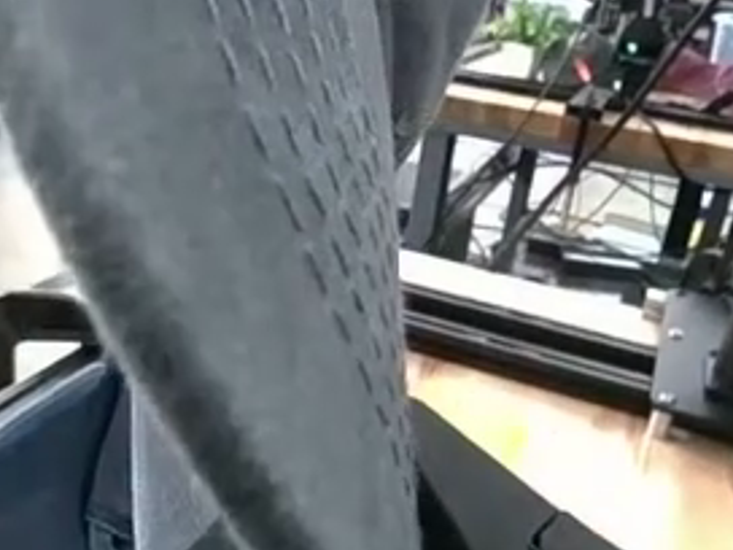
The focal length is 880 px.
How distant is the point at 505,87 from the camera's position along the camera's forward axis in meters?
1.700

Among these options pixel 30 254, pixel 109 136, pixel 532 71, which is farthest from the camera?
pixel 30 254

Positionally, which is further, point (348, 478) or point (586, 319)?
point (586, 319)

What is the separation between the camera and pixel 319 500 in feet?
0.212

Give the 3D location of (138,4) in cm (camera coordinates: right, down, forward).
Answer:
(-1.7, -2.0, 6.3)

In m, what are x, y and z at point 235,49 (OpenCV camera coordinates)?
(-0.011, -0.019, 0.072)

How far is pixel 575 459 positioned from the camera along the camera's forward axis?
51.2 cm

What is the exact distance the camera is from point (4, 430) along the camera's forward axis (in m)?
0.332

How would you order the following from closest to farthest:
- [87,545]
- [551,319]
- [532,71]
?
1. [87,545]
2. [551,319]
3. [532,71]

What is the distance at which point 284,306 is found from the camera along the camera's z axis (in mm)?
70

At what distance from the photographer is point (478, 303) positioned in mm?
656

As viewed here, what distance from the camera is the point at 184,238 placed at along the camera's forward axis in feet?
0.202

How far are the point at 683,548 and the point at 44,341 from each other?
1.222ft

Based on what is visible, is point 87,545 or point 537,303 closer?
point 87,545

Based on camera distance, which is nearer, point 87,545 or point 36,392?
point 87,545

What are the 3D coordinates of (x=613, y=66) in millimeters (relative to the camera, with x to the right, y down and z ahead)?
(448, -383, 1648)

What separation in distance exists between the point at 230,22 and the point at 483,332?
560 millimetres

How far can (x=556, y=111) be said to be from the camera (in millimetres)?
1578

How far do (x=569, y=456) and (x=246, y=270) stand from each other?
0.477m

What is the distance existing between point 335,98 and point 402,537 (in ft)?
0.138

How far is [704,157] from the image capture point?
1429 mm

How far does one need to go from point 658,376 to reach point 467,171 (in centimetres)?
137.8
